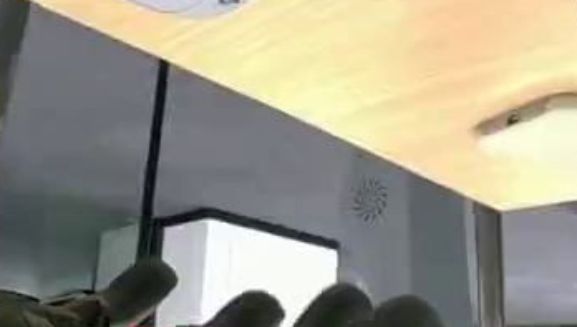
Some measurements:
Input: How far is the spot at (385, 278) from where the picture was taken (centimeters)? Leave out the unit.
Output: 140.6
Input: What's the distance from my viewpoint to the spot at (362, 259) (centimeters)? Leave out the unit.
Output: 147.6
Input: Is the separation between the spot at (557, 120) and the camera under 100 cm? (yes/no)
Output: yes
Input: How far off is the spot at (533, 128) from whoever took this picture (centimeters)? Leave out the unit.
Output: 44.0
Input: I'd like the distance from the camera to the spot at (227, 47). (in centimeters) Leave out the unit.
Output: 38.1
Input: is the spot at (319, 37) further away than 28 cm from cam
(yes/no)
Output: yes
